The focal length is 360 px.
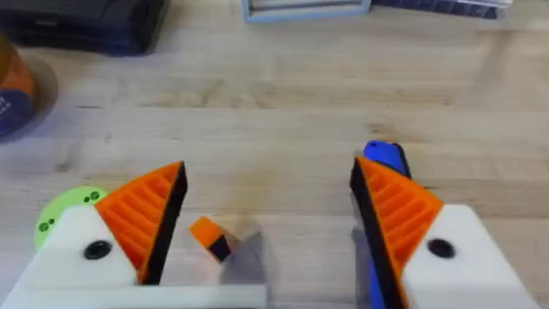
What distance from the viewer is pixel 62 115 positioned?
17.41 inches

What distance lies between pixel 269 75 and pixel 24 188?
0.324m

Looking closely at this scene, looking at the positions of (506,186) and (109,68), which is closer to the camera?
(506,186)

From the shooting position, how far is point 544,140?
17.26 inches

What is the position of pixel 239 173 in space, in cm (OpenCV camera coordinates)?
(-4.2, 2.2, 41.5)

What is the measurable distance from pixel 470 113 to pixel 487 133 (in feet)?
0.105

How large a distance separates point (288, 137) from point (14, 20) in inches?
15.09

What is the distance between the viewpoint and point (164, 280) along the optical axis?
365 millimetres

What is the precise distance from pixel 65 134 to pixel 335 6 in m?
0.402

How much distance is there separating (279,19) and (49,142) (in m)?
0.347

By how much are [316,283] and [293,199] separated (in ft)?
0.300

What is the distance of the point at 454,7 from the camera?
513mm

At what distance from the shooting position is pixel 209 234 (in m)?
0.302

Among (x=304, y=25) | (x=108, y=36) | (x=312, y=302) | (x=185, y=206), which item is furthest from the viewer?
(x=304, y=25)

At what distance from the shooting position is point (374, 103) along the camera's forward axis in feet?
1.500

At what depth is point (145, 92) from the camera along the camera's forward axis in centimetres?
45.9

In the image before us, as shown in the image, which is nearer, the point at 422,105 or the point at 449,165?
the point at 449,165

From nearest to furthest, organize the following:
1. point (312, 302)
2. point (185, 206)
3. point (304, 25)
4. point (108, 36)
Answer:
1. point (312, 302)
2. point (185, 206)
3. point (108, 36)
4. point (304, 25)

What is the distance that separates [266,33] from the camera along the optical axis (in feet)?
1.652

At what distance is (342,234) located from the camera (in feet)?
1.272

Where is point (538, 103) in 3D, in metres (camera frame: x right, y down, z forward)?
(0.336, -0.065, 0.460)

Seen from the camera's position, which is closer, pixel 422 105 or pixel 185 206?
pixel 185 206

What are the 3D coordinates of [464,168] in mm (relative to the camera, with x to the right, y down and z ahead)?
(221, 16, 422)
